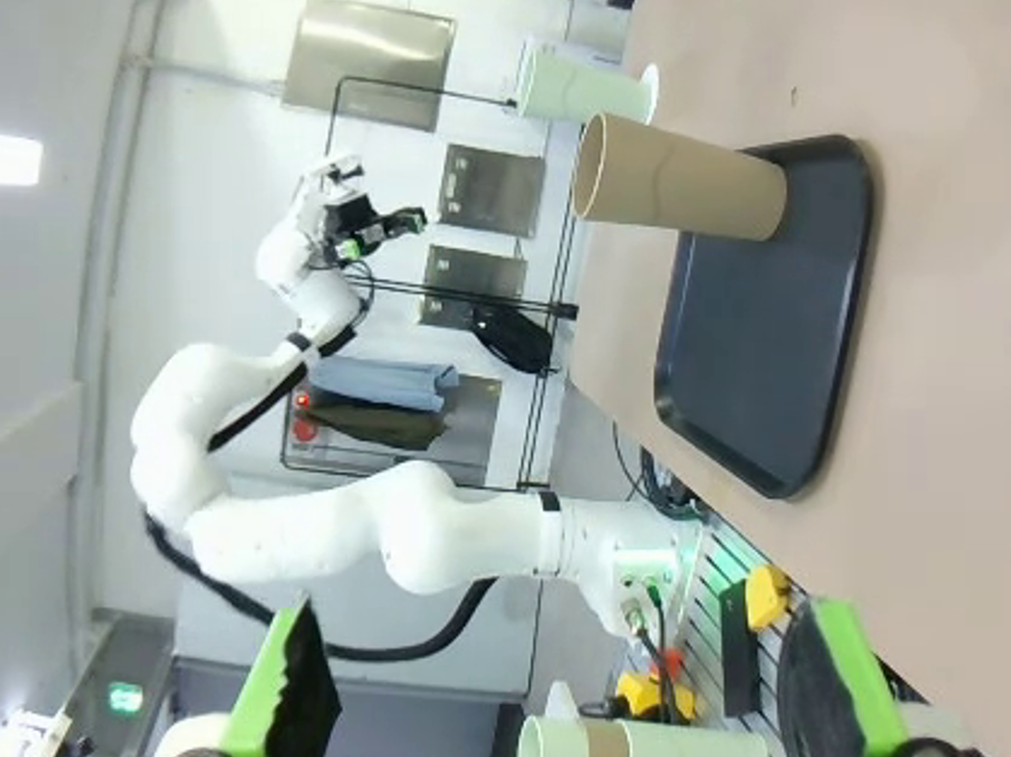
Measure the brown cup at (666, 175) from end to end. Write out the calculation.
True span ≈ 16.7 cm
Edge pixels: (578, 165), (784, 190)
Span in pixels = √((784 - 578)² + (190 - 165)²) = 208 px
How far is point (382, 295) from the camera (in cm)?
437.6
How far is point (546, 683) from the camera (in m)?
4.356
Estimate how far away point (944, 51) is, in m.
0.477
